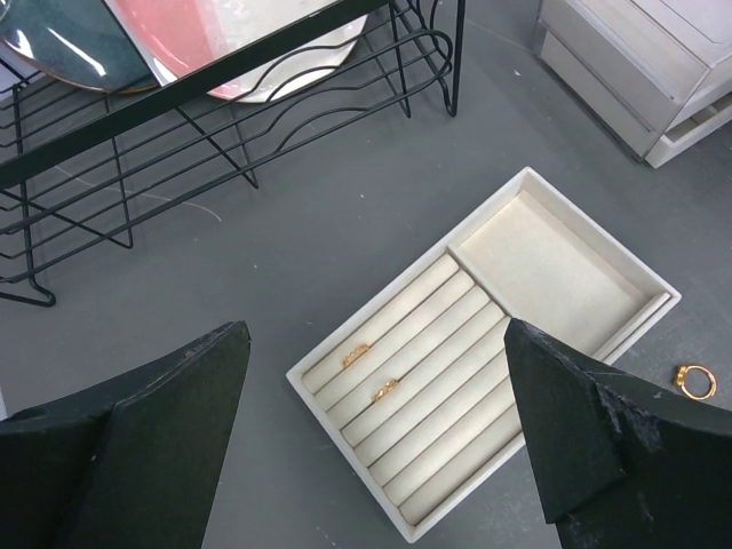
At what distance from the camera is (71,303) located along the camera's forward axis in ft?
1.272

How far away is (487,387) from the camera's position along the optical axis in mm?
295

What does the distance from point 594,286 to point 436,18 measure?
28.0 cm

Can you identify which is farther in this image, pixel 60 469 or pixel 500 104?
pixel 500 104

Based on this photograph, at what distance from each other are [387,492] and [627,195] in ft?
0.894

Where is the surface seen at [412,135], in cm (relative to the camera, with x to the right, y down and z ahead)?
(3.4, -11.8, 37.7)

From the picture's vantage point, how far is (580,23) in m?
0.308

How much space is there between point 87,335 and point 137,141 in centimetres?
18.6

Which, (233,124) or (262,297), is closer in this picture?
(262,297)

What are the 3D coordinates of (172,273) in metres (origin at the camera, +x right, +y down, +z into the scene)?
(-0.170, -0.001, 0.379)

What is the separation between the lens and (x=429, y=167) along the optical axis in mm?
365

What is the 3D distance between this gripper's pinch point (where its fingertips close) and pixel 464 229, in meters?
0.189

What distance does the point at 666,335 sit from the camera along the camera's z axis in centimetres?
29.8

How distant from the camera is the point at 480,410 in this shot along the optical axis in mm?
291

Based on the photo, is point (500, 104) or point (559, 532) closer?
point (559, 532)

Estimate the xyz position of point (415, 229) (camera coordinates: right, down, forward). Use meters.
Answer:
(0.034, -0.036, 0.352)

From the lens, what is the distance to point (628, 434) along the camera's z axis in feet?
0.250

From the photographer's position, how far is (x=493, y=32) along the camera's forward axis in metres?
0.393

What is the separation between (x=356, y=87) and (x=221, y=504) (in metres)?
0.352

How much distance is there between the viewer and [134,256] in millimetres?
390

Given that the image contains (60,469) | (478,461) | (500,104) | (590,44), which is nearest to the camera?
(60,469)

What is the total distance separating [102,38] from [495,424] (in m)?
0.473

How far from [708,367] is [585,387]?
265mm

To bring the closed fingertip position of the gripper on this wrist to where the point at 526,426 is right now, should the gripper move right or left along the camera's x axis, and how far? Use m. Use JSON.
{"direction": "right", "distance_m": 0.044}

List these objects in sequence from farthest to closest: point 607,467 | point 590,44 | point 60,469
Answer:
point 590,44
point 607,467
point 60,469

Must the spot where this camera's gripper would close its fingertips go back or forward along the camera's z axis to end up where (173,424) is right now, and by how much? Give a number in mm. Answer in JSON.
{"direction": "back", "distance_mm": 53}

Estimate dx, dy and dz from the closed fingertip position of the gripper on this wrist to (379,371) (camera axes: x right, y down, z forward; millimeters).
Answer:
(4, 47, 160)
